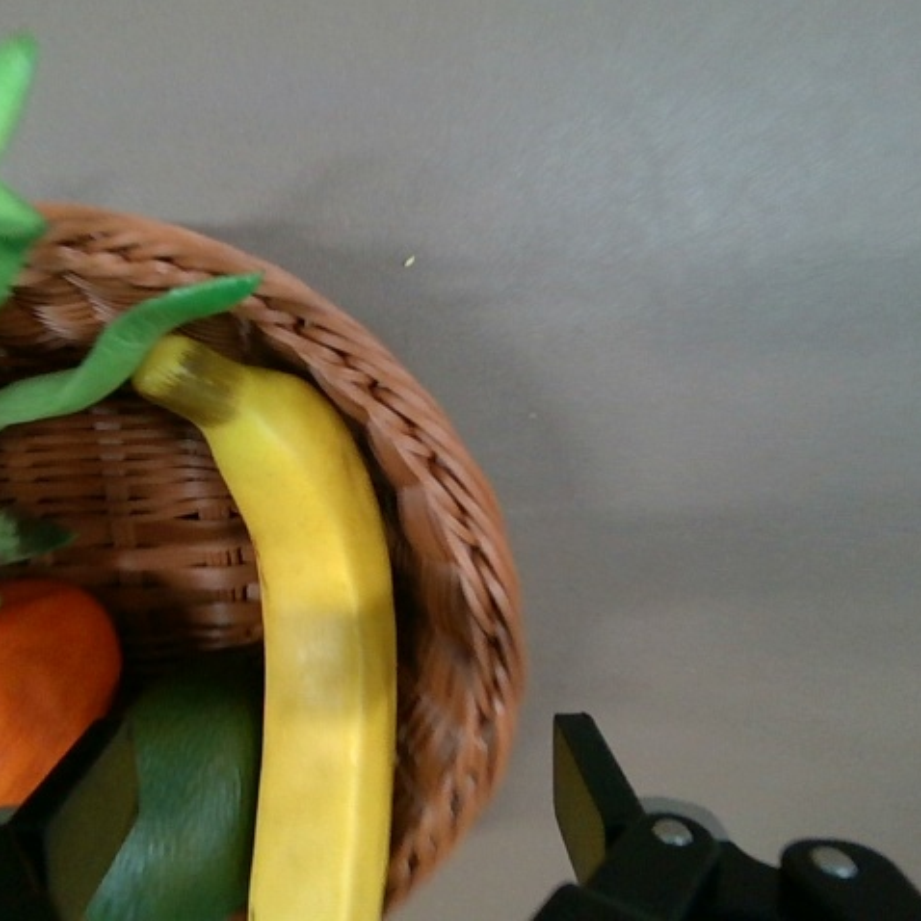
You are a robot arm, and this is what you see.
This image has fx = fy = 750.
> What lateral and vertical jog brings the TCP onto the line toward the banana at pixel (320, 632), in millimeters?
9 mm left, 6 mm up
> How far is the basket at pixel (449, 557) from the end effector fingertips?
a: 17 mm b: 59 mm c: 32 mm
b
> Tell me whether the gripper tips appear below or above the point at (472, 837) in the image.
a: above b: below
a
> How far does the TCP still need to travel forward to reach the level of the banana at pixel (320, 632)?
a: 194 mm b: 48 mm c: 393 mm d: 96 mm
b
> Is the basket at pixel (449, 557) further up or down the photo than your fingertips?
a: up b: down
a
